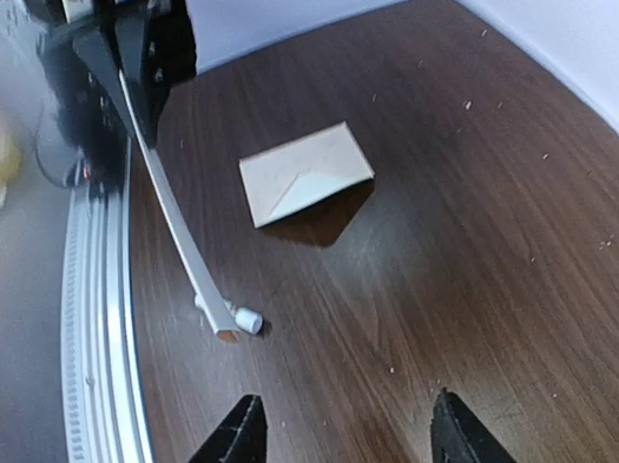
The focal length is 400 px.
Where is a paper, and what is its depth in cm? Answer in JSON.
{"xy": [298, 173], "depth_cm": 52.9}
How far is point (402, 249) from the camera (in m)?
0.439
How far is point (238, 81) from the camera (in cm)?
68.8
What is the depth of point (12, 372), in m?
0.406
